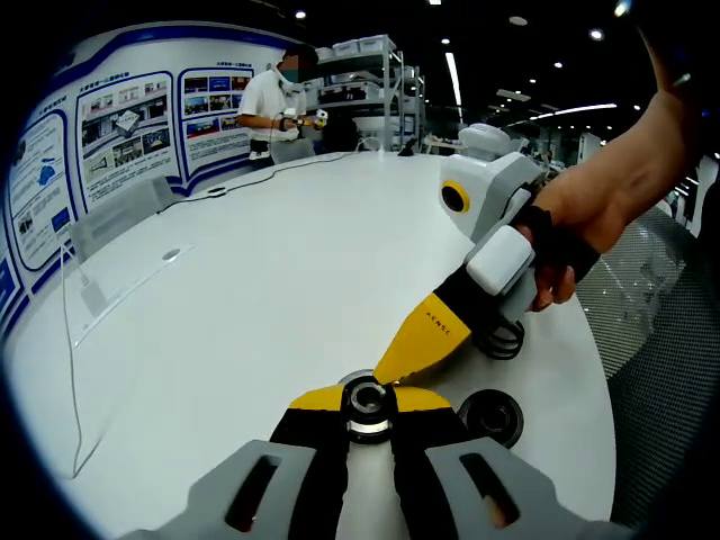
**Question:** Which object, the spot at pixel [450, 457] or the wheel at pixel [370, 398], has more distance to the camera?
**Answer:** It would be the wheel at pixel [370, 398].

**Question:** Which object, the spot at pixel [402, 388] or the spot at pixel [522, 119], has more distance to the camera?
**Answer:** It would be the spot at pixel [522, 119].

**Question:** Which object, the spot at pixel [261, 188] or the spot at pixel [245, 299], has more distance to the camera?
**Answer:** It would be the spot at pixel [261, 188].

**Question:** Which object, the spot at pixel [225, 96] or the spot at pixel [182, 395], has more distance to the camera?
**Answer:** It would be the spot at pixel [225, 96].

